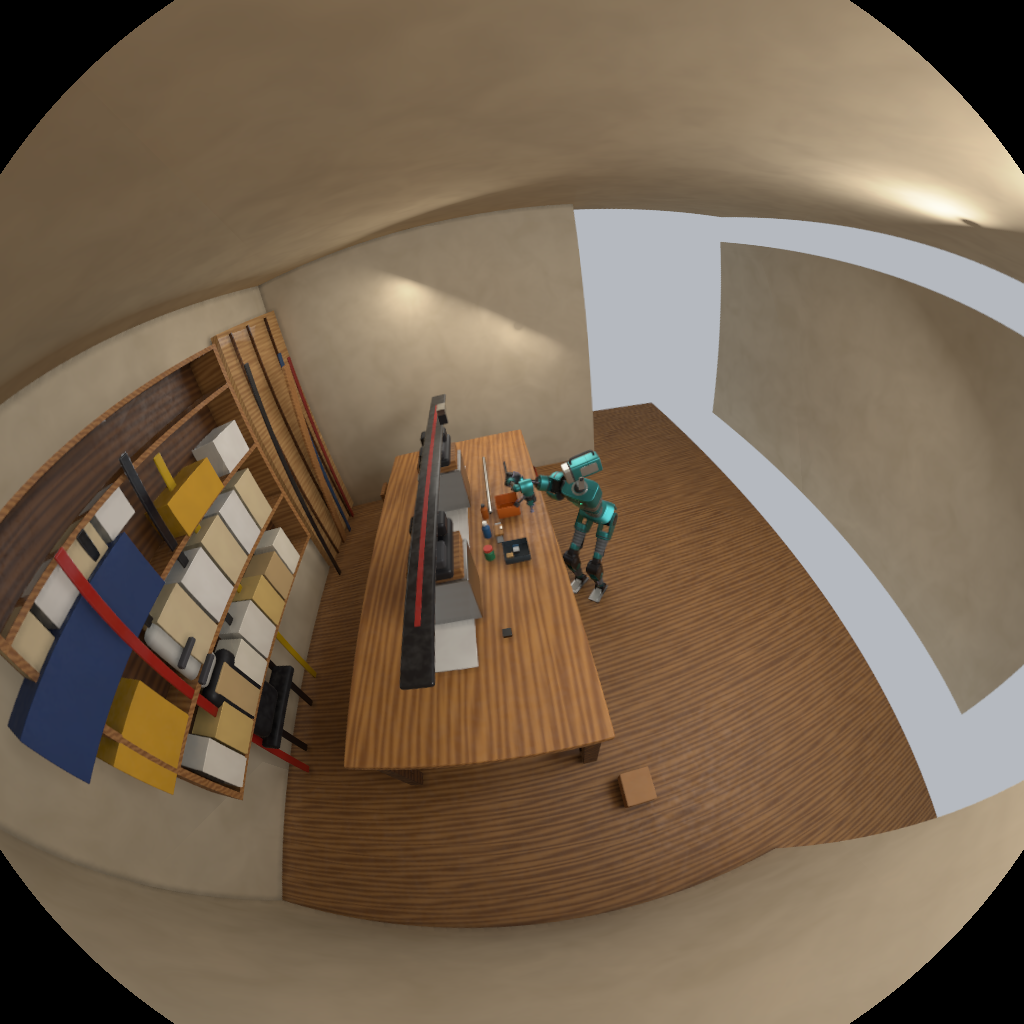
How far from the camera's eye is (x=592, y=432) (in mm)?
4291

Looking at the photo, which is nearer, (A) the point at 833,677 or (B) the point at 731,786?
(B) the point at 731,786

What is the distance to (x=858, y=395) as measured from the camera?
2220 mm

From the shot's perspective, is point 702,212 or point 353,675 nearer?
point 353,675

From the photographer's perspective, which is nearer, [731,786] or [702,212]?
[731,786]

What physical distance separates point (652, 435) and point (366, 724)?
4.613 metres

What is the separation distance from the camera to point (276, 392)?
9.557 feet

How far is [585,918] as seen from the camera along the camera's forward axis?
3.608 ft

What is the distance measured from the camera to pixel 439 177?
3.862ft

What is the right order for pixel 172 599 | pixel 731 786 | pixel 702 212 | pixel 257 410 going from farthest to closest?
pixel 702 212
pixel 257 410
pixel 731 786
pixel 172 599

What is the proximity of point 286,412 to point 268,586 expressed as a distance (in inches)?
75.02

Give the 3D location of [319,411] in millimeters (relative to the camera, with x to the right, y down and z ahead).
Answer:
(-2151, -1123, 3643)

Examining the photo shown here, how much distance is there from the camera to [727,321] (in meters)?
3.924

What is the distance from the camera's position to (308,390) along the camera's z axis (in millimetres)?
3467

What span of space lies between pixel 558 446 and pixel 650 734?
3.277 metres

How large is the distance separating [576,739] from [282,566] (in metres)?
2.182

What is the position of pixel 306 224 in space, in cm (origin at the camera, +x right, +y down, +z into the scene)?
(-104.6, -146.3, 127.0)

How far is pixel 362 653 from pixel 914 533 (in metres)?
4.354

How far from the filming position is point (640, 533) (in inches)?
133.02

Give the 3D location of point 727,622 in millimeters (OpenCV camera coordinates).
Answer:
(1693, 868, 2477)

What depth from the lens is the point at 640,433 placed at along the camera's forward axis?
4.773 meters

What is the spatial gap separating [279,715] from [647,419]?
544.1cm

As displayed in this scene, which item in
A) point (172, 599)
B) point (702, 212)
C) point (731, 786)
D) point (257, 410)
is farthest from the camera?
point (702, 212)
